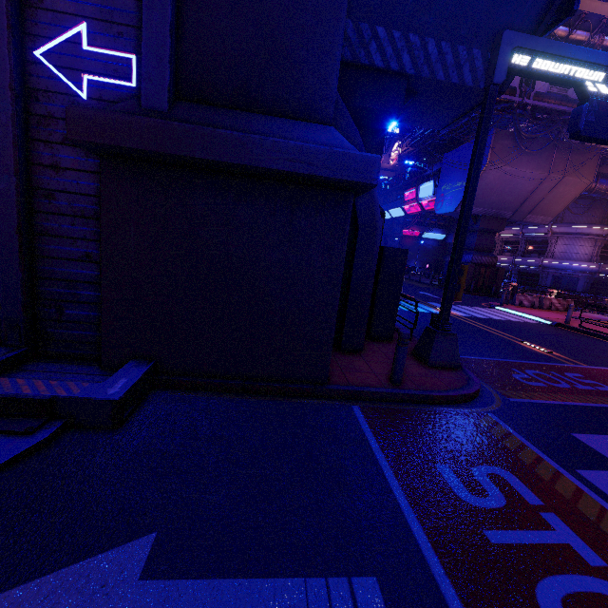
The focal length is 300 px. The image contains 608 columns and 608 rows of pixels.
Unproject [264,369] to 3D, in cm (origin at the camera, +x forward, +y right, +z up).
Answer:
(541, -70, -116)

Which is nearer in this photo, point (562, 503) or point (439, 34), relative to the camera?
point (562, 503)

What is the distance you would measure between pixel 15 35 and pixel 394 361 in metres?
7.80

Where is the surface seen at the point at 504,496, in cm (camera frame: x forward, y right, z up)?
(363, 240, -230)

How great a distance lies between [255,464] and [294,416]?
1.21 meters

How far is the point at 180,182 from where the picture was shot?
15.3ft

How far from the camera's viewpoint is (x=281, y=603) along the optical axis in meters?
2.28

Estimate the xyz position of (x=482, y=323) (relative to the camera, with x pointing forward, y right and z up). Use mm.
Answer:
(14703, 8615, -942)

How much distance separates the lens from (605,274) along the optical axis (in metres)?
38.9

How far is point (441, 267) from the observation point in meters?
59.1

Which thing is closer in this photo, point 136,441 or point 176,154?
point 136,441

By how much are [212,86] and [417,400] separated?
6423mm

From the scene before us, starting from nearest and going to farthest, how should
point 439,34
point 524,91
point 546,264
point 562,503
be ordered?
point 562,503 < point 439,34 < point 524,91 < point 546,264

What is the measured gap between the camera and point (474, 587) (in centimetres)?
255

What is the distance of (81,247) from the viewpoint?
5.04m

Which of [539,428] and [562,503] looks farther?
[539,428]

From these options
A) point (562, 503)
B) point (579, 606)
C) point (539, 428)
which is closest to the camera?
point (579, 606)

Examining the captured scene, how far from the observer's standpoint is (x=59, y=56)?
4.51 m

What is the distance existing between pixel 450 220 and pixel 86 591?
65542 millimetres

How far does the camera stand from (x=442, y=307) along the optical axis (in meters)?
7.43

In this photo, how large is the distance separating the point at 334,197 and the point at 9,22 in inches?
201

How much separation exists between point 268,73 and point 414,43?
4.99m

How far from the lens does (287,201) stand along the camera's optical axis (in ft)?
16.0
